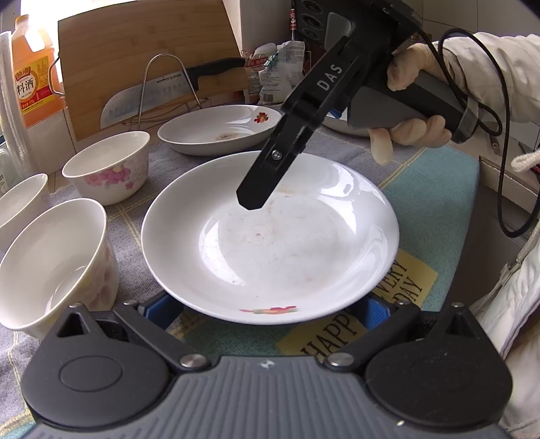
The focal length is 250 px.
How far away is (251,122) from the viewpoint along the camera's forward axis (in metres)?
0.380

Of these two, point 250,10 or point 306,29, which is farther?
point 250,10

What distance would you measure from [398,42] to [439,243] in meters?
0.164

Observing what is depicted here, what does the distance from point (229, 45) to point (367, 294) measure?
52.0 centimetres

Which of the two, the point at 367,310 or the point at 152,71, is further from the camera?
the point at 152,71

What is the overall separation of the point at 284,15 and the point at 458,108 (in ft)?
2.023

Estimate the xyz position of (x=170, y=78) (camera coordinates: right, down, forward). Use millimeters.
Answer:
(-164, -250, 350)

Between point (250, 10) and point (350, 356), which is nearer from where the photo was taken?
point (350, 356)

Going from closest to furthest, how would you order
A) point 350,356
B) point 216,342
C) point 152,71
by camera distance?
point 350,356
point 216,342
point 152,71

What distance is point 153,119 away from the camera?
1.324 feet

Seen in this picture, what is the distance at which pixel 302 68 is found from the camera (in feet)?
1.637

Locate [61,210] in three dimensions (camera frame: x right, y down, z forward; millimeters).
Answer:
(-156, -12, 142)

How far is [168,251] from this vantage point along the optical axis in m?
0.155

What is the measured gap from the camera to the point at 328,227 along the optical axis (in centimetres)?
19.2

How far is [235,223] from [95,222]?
10.7 centimetres

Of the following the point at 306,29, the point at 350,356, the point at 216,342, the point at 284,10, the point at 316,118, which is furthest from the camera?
the point at 284,10

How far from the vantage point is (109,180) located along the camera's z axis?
0.202m

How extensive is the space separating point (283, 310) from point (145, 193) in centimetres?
20.3

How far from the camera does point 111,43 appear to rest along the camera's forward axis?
0.911 ft

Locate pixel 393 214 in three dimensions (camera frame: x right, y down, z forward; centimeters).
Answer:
(8.4, -0.8, 15.3)

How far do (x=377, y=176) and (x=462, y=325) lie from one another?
22.5 centimetres

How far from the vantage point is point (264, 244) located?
0.181 meters

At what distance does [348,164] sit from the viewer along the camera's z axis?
284 millimetres
